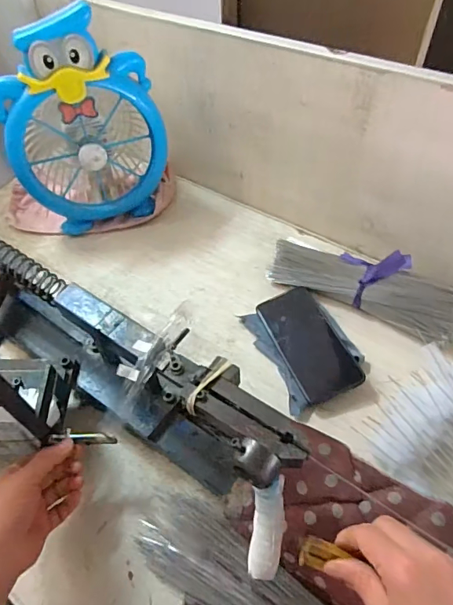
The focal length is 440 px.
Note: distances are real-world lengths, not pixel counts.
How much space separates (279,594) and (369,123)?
522 mm

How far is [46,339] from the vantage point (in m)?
0.57

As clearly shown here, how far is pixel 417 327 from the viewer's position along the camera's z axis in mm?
573

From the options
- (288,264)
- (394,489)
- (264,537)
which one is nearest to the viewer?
(264,537)

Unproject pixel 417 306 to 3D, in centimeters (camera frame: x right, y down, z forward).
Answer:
(24.3, 0.6, 57.4)

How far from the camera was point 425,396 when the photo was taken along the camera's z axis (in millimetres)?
504

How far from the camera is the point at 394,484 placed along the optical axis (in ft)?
1.41

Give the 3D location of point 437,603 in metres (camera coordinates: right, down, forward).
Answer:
(0.132, 0.189, 0.280)

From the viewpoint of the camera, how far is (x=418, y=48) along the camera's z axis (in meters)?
1.17

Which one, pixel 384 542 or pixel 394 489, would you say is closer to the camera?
pixel 384 542

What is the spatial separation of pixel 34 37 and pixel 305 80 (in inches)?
13.23

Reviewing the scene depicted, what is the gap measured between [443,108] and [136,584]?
1.935 ft

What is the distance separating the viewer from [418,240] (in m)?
0.60

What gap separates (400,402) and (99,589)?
0.37m

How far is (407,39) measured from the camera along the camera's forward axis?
1.18m

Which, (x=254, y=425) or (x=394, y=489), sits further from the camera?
(x=394, y=489)

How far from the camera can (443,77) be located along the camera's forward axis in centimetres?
47.0

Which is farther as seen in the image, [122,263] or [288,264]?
[122,263]

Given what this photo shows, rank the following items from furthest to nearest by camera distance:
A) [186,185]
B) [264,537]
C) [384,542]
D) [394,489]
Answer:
[186,185] → [394,489] → [264,537] → [384,542]

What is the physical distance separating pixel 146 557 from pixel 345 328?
1.215 ft

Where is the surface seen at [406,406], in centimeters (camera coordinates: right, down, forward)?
(20.0, 11.6, 49.9)

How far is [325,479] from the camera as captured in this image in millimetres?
435
